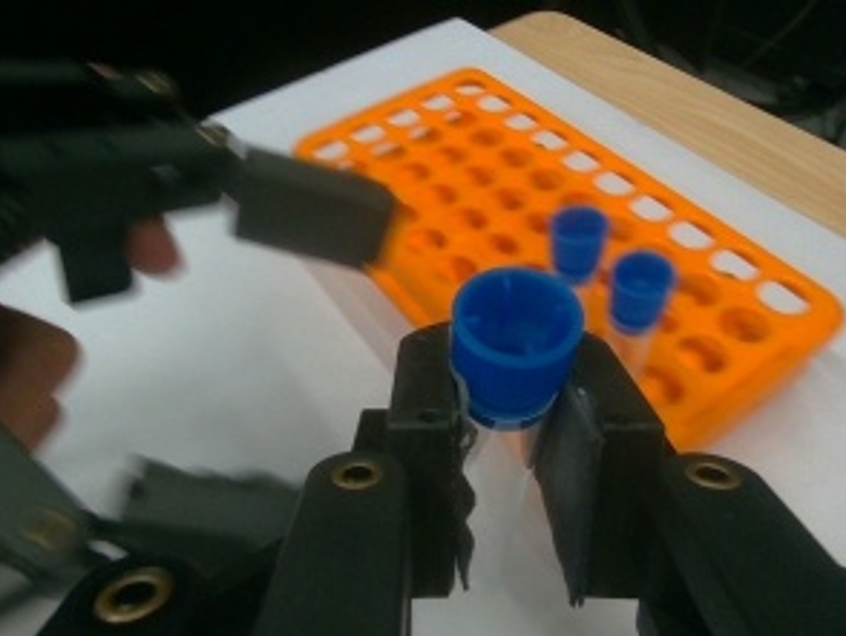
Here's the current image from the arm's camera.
the blue cap at (643, 277) real width	0.5 inches
the blue cap at (643, 277) estimated length	0.8 inches
nearer the camera, the orange rack or the blue cap at (643, 277)	the blue cap
